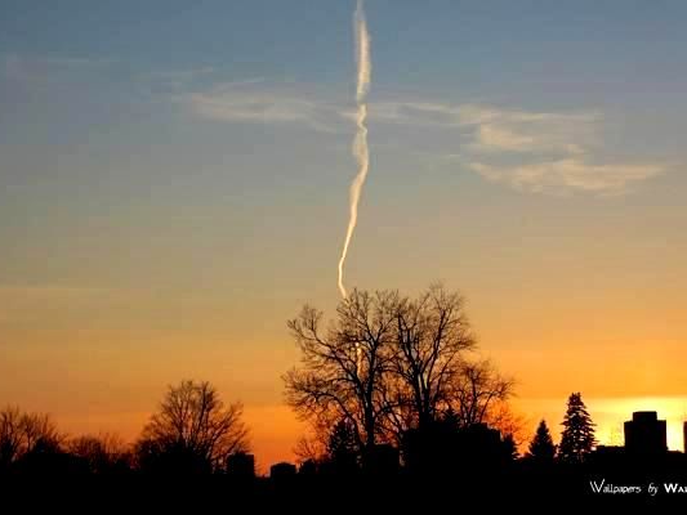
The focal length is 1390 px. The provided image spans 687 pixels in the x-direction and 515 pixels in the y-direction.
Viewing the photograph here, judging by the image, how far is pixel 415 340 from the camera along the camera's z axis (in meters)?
78.4

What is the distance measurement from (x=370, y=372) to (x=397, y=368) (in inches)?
62.0

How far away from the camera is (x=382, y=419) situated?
76238 mm

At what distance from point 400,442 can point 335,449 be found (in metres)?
4.59

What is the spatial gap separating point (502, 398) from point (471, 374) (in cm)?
237

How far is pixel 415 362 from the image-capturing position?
77852mm

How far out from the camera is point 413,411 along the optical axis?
7660 cm

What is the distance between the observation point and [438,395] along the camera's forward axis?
253ft

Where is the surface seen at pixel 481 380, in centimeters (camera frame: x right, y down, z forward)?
(789, 704, 7933)

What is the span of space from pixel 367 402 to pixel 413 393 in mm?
2660

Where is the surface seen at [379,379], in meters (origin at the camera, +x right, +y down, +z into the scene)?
(2.01, 6.78, 77.24)

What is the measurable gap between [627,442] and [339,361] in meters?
28.9

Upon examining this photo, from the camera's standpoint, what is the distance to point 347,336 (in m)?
77.8

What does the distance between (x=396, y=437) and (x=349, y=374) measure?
14.6 feet

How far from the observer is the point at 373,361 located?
255 ft

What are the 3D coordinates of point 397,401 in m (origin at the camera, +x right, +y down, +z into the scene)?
(3.00, 7.96, 76.86)

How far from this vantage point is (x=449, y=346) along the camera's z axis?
7828 centimetres

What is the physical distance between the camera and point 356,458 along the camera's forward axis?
74.7 meters
